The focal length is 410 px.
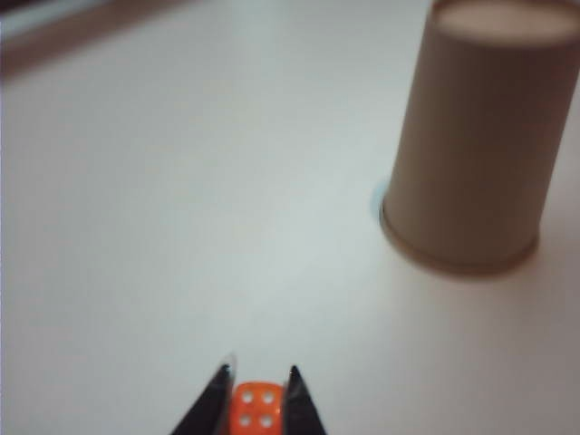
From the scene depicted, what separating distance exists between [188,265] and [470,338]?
0.408 feet

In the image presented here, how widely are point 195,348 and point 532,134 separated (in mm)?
145

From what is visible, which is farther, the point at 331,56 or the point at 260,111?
the point at 331,56

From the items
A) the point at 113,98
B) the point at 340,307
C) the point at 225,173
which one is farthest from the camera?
the point at 113,98

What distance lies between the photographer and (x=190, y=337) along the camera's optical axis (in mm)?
166

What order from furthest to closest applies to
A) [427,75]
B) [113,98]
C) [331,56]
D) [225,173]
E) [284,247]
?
[331,56] → [113,98] → [225,173] → [284,247] → [427,75]

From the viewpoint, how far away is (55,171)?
0.251m

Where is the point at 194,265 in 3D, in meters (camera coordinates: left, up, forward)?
(0.048, -0.022, 0.192)

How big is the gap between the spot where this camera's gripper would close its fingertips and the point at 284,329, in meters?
0.071

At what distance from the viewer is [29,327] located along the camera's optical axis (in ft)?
0.572

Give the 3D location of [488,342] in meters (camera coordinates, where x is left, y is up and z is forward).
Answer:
(-0.072, -0.047, 0.156)

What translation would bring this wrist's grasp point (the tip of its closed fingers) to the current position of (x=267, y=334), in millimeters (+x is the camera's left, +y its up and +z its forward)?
(3, -9, 70)

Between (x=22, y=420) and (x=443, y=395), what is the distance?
150 millimetres

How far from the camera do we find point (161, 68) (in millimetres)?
342

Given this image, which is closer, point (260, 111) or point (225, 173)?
point (225, 173)

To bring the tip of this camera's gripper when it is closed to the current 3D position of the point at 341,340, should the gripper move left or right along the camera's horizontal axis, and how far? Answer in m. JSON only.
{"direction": "right", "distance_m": 0.026}

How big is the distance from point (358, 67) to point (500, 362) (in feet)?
0.795

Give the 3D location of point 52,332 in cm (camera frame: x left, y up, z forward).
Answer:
(10.2, -4.7, 17.2)

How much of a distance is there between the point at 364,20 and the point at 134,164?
10.25 inches

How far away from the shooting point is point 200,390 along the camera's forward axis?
15.1 cm

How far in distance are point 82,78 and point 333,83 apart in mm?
206

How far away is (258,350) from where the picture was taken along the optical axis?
0.160 meters

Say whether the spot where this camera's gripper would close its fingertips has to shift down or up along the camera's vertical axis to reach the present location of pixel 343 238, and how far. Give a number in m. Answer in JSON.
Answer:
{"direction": "up", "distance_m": 0.028}

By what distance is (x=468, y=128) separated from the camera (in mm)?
140

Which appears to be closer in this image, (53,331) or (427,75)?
(427,75)

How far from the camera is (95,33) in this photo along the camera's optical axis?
40.5 cm

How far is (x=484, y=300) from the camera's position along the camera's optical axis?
0.169 meters
